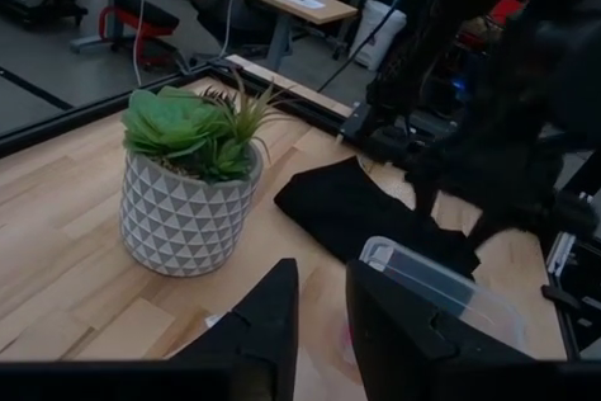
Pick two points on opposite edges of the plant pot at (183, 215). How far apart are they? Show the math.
Real size ~ 12.5 cm
Opposite edges: (121, 211), (247, 211)
Size in the image = 247 - 121 = 126 px
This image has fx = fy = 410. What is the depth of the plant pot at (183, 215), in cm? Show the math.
Distance = focal length * real size / size in the image = 410 * 12.5 / 126 = 40.7 cm
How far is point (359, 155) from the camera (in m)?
0.802
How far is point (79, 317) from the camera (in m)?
0.365
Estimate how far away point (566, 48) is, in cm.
22.5
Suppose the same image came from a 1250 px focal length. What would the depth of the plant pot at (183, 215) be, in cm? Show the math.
Distance = focal length * real size / size in the image = 1250 * 12.5 / 126 = 124.0 cm
